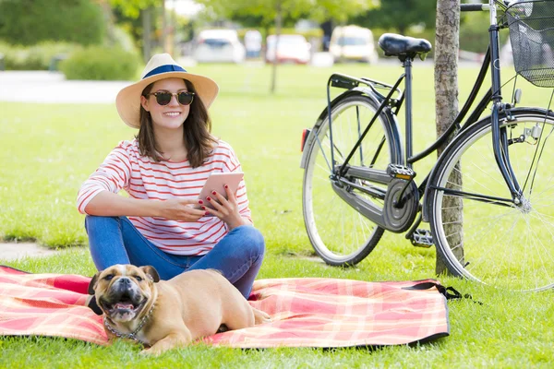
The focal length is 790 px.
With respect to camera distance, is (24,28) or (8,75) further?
(24,28)

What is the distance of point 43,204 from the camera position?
706 cm

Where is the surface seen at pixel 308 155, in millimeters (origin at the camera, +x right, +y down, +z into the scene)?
(232, -212, 5738)

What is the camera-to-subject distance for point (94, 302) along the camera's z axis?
144 inches

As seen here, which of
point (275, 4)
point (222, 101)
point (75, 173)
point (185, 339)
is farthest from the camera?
point (275, 4)

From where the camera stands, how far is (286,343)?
3.57 meters

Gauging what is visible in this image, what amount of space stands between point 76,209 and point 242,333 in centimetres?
365

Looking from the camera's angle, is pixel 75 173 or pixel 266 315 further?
pixel 75 173

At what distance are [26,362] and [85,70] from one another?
2485 centimetres

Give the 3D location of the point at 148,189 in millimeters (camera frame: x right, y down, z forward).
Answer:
(-692, 27, 4234)

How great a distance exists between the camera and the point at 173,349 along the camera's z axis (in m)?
3.38

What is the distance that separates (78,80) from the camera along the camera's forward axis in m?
27.0

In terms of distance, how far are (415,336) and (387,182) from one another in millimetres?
1301

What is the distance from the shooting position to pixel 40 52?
108 feet

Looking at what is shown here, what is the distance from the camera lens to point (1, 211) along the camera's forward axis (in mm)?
6648

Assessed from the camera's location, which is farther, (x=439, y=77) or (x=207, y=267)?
(x=439, y=77)

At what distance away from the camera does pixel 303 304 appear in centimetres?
424

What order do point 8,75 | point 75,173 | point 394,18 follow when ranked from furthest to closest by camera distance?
1. point 394,18
2. point 8,75
3. point 75,173

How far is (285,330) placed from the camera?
3.75 meters

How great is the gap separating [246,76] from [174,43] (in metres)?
14.3

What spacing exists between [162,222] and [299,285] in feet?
3.01

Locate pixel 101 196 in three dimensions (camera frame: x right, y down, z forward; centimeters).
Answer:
(-87, 6, 388)

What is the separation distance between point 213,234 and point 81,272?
1130mm
